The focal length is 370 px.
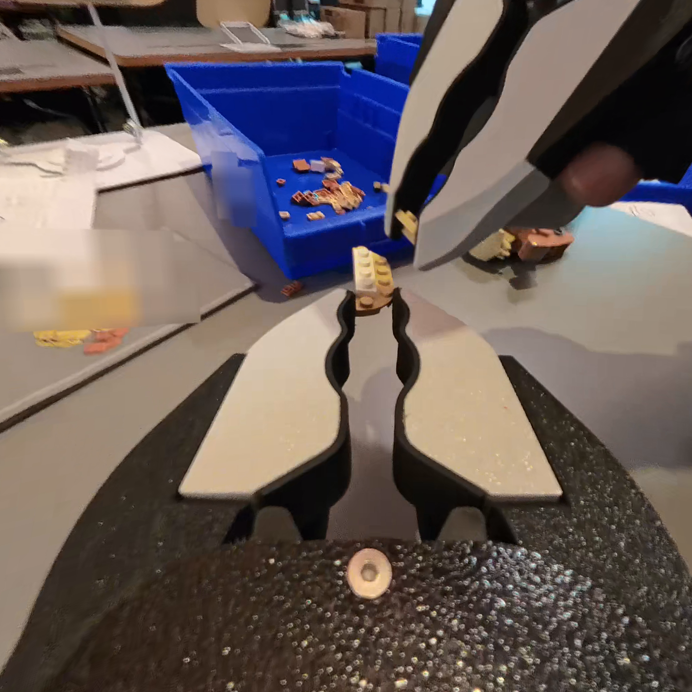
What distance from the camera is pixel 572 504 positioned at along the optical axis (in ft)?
0.197

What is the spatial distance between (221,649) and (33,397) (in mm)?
224

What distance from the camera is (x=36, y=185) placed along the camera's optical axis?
0.384m

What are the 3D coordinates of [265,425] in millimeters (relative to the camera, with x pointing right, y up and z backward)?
(-16, -16, -77)

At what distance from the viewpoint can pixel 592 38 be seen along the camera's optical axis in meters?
0.082

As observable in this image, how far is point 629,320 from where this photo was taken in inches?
10.76

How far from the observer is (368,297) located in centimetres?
13.6

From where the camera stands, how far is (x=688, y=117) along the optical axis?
87mm

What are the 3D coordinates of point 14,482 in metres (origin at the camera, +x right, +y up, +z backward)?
(-0.151, -0.062, -0.187)

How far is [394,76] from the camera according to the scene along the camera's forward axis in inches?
23.25

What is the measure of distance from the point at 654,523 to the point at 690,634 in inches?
0.58

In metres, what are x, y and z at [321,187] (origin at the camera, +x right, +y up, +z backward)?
(-0.025, 0.185, -0.418)

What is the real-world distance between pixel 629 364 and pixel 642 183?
1.596 feet

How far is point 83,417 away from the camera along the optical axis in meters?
0.210

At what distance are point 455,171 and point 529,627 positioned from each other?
0.116 metres

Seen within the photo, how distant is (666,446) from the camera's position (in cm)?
19.8

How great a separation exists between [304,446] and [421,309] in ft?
0.191

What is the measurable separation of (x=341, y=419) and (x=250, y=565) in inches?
1.22
